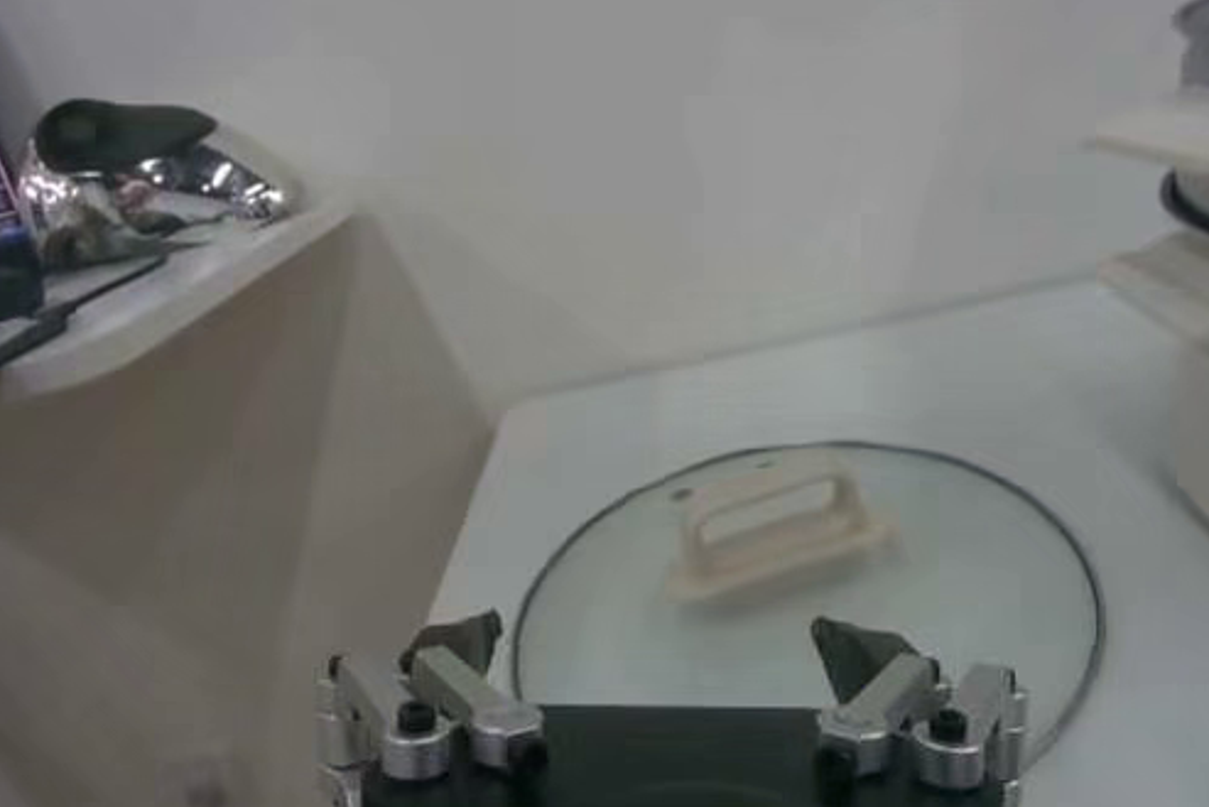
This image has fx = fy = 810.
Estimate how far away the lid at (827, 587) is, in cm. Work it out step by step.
Real size: about 28.3 cm
Edges: (554, 556), (1102, 619)
Apparent size = sqrt((1102 - 554)^2 + (619 - 556)^2) = 552 px
Distance from the camera = focal length * real size / apparent size = 810 * 28.3 / 552 = 41.5 cm
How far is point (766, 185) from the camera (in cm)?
62.6
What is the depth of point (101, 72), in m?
0.600
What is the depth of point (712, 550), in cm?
39.3
